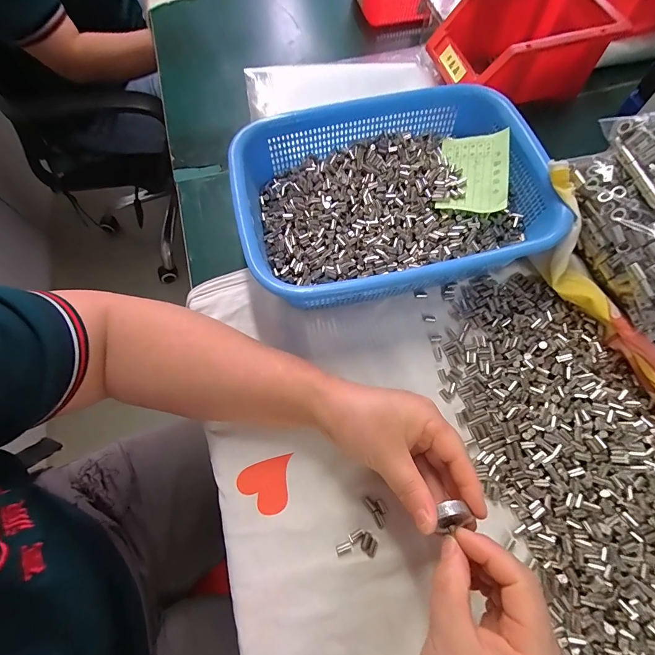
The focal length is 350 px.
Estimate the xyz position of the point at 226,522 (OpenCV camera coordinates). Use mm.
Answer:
(-80, 155, 277)

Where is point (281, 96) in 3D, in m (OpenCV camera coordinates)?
(-0.055, -0.280, 0.421)

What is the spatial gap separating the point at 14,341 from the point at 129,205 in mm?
1249

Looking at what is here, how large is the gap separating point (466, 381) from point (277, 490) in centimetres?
18.9

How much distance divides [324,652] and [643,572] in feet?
0.76

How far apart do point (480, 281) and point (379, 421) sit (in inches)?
7.67

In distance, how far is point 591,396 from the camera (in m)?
0.29

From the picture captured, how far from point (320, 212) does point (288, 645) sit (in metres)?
0.36

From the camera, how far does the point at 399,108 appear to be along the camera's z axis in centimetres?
36.3

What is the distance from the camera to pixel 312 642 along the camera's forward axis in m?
0.25

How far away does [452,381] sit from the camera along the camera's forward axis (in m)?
0.32

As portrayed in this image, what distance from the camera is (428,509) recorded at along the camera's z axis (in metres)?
0.22

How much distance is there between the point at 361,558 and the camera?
267 mm

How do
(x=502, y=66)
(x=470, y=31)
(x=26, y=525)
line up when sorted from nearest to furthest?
(x=26, y=525)
(x=502, y=66)
(x=470, y=31)

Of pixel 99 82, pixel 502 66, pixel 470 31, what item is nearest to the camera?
pixel 502 66

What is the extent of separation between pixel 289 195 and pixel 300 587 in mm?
344

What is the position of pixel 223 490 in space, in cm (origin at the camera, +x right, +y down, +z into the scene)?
(-8.5, 13.3, 28.5)

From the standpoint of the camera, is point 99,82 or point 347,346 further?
point 99,82

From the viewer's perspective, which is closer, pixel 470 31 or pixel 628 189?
pixel 628 189

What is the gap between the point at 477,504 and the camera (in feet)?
0.73

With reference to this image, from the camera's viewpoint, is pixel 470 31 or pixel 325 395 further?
pixel 470 31

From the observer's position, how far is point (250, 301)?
1.127 feet

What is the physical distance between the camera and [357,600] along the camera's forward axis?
0.26m
